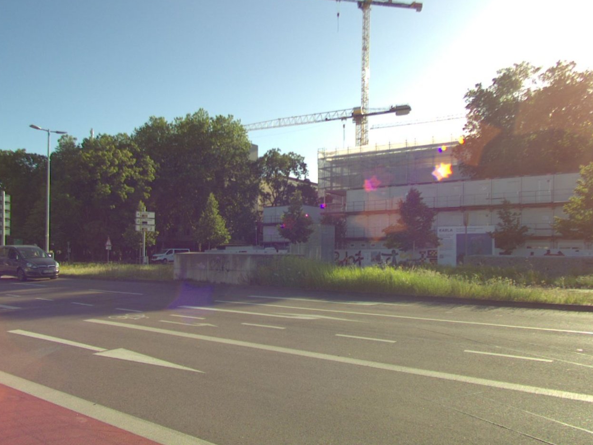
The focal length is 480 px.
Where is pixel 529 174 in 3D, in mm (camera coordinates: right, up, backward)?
(20810, 4132, -46615)

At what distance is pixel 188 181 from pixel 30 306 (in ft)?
206

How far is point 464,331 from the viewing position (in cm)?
837

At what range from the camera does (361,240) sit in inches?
2148

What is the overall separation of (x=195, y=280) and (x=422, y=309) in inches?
364

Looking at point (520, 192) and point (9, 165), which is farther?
point (9, 165)

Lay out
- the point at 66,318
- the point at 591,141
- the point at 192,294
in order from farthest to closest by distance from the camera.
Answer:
the point at 591,141, the point at 192,294, the point at 66,318

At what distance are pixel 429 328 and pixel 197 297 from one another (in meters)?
7.55

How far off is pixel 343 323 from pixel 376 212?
4526cm

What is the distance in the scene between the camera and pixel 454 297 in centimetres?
1254

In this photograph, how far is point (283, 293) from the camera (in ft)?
48.9

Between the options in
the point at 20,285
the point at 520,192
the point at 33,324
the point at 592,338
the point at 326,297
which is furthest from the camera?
the point at 520,192

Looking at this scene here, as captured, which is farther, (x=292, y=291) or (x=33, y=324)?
(x=292, y=291)

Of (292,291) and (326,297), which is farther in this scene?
(292,291)

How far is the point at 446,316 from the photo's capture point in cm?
1018

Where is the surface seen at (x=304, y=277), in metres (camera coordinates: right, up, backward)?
(0.23, -1.73, -15.31)

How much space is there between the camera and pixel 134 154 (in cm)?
6710

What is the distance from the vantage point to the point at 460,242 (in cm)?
4745

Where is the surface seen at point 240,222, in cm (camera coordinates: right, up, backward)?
(-913, -4, -7689)

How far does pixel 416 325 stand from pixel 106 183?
60491 millimetres

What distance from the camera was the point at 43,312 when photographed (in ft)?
35.1

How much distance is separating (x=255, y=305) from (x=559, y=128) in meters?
55.4

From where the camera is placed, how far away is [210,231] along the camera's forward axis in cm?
4008
